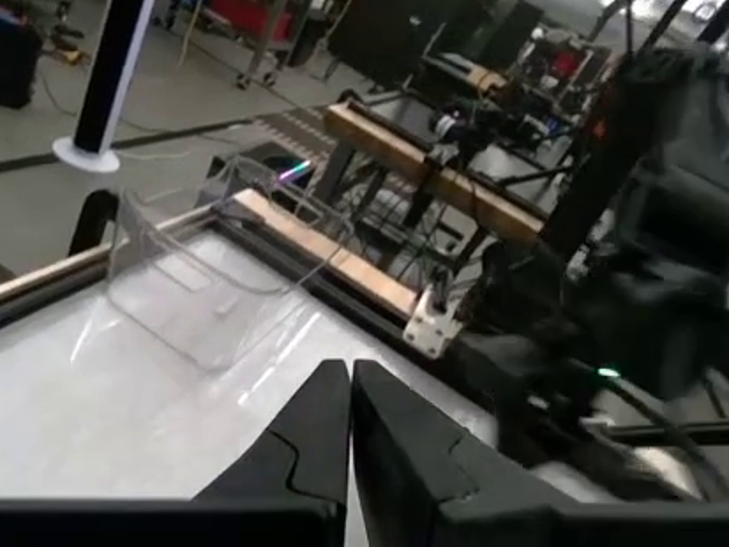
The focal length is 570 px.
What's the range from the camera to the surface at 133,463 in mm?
It's about 395 mm away.

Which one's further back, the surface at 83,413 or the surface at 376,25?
The surface at 376,25 is further away.

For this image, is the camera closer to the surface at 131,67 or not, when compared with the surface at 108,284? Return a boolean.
false

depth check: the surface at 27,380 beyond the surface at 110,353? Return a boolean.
false

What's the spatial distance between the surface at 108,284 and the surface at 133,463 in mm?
That's roughly 204 mm.

